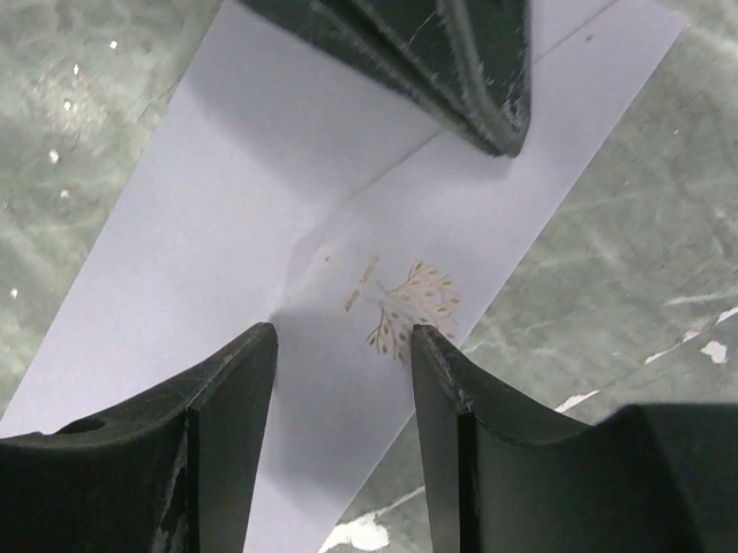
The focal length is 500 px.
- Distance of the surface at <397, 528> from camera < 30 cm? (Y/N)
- Y
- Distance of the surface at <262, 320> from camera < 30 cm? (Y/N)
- Y
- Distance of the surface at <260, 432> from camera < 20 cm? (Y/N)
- Y
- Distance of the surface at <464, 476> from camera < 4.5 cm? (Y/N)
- N
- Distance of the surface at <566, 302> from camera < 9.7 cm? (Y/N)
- N
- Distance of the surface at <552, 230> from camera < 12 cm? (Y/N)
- N
